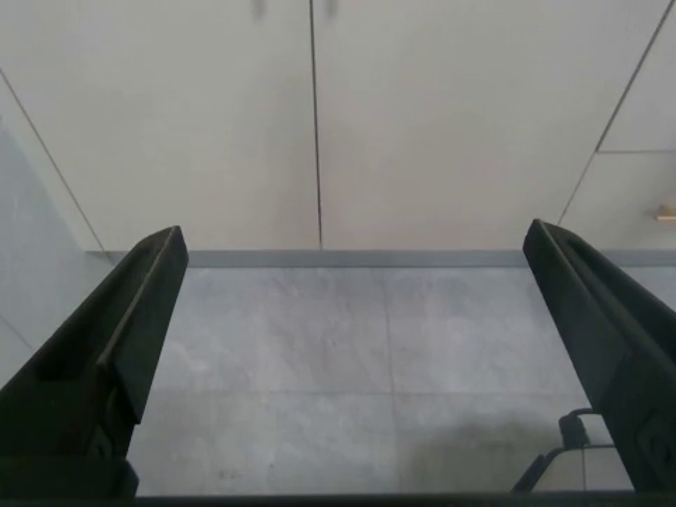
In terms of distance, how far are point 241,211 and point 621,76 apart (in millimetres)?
590

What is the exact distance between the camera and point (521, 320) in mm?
909

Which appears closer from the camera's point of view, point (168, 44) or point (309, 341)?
point (168, 44)

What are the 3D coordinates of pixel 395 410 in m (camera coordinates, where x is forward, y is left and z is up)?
(0.791, -0.099, -0.272)

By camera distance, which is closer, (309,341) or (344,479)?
(344,479)

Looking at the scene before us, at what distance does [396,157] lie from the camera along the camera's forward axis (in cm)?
70.4

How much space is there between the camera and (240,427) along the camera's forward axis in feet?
2.531

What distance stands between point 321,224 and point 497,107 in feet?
1.122

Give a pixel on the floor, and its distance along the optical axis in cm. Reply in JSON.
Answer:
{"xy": [340, 366], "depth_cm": 84.7}

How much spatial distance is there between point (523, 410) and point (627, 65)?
55.1 cm

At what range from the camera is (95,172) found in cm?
71.8

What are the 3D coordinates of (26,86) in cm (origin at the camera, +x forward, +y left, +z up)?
(60.2, 42.0, 22.5)

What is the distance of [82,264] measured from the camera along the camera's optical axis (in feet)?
2.825

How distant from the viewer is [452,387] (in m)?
0.818

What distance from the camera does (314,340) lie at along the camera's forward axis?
88.7 cm

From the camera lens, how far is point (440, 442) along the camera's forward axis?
0.757 meters

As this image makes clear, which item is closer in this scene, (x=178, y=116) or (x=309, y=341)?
(x=178, y=116)

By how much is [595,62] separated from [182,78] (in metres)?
0.532
